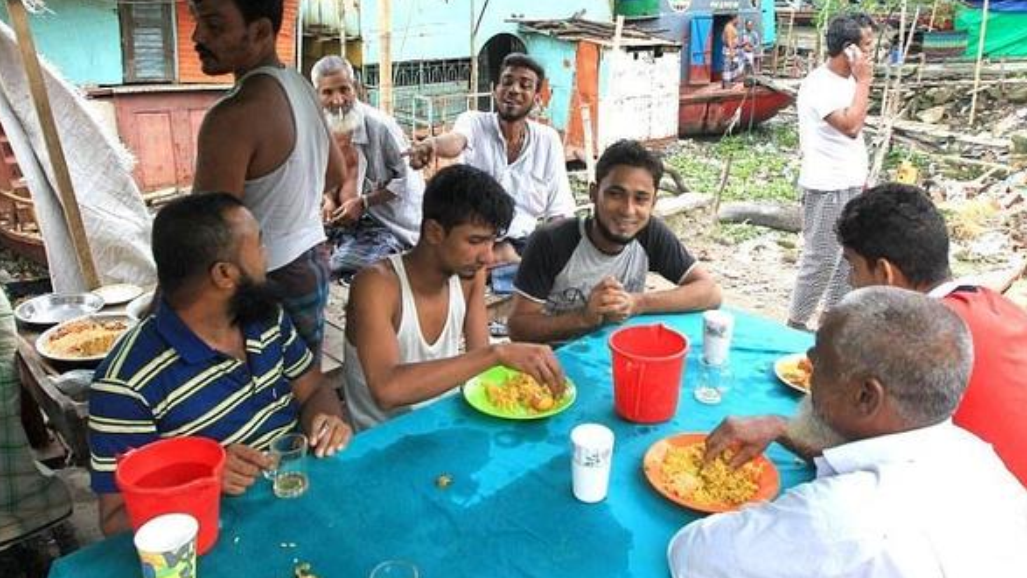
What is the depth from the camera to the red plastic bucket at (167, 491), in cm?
154.3
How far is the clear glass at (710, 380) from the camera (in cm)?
242.2
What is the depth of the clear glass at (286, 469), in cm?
184.9
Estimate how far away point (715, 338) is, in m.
2.520
